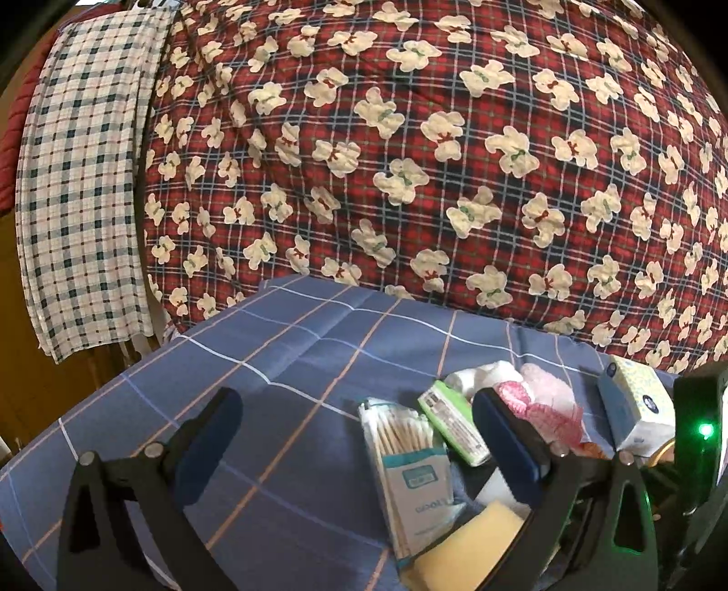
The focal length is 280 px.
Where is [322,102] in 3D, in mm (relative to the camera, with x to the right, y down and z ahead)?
(-52, -324, 340)

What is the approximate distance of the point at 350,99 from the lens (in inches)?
12.81

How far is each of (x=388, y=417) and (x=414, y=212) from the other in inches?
11.63

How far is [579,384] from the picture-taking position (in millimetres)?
267

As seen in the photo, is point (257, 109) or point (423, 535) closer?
point (423, 535)

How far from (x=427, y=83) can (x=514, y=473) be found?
16.74 inches

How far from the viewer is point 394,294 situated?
1.552ft

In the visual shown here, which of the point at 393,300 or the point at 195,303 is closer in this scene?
the point at 393,300

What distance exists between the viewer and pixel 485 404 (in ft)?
0.312

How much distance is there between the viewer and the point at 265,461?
0.166 meters

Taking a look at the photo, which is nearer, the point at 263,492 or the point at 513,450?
the point at 513,450

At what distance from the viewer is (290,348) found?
29.1 cm

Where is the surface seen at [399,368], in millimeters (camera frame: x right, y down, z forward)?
(45, 59, 283)

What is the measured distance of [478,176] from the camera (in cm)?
31.6

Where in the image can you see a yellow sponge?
(468, 546)

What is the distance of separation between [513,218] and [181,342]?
450 mm

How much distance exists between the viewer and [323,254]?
488 millimetres

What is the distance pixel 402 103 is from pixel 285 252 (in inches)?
13.38

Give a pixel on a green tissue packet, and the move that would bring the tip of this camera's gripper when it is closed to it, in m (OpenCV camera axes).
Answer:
[450, 423], offset (0.066, 0.044, 0.046)
